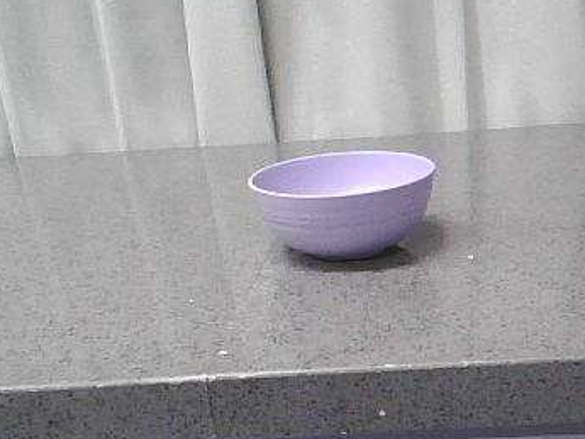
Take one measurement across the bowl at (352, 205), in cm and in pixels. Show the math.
True span ≈ 11.2 cm
Edges: (260, 205), (426, 205)
Span in the image = 426 - 260 = 166 px
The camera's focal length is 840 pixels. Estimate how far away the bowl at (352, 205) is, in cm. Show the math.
Depth = focal length * true span / span in the image = 840 * 11.2 / 166 = 56.7 cm
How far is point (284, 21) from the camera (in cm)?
99.6
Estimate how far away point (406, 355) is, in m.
0.446
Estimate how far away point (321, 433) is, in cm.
44.9
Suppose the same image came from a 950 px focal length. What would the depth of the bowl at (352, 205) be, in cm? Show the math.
Depth = focal length * true span / span in the image = 950 * 11.2 / 166 = 64.1 cm
